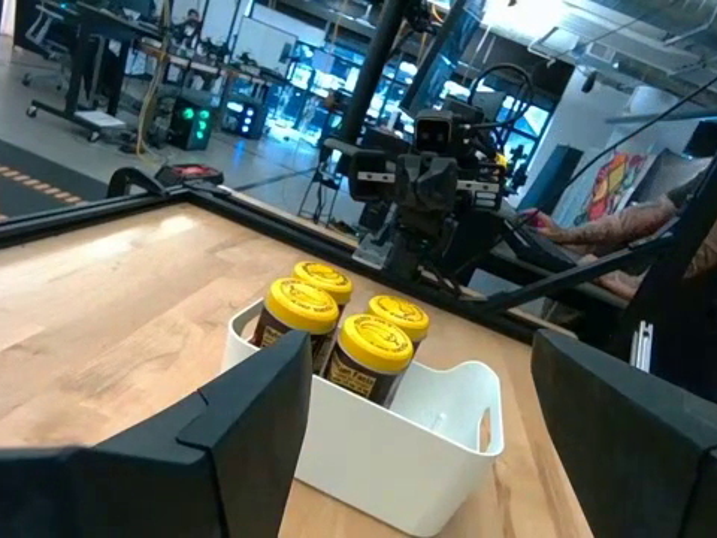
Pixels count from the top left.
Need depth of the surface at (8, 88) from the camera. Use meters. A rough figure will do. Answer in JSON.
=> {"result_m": 4.49}
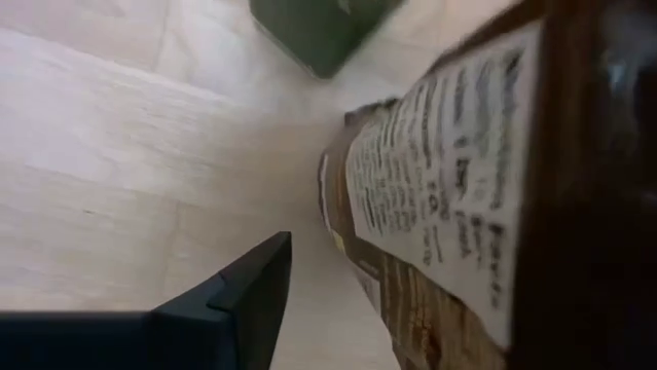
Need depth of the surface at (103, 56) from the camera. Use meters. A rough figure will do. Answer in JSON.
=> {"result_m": 0.13}
